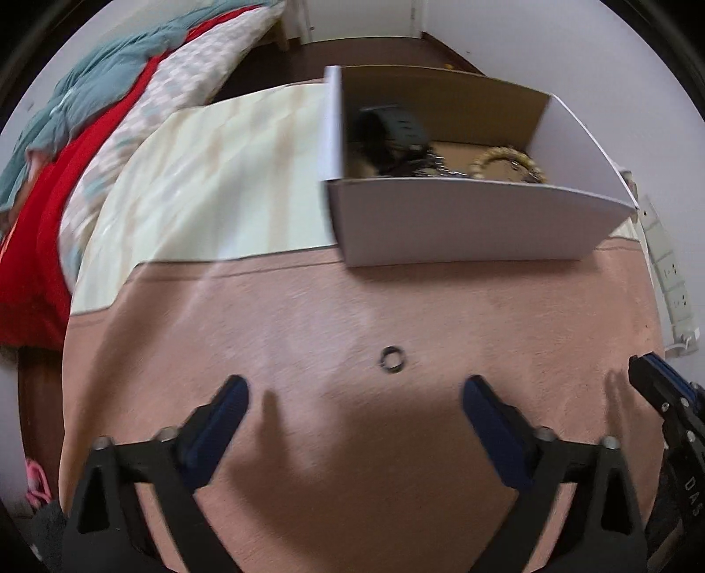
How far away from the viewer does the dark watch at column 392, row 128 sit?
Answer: 12.4 centimetres.
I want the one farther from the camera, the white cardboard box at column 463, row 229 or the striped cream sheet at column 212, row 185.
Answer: The striped cream sheet.
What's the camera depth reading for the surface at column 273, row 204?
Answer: 17.2 centimetres.
